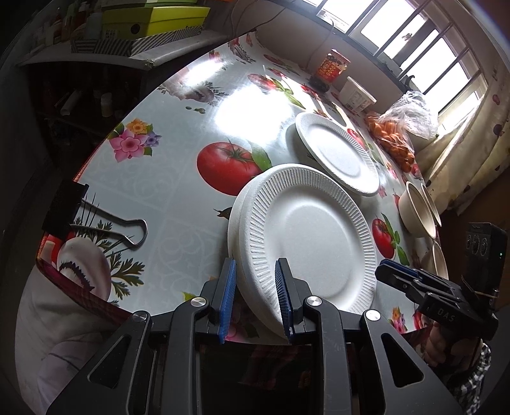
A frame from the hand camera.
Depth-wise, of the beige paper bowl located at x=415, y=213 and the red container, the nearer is the beige paper bowl.
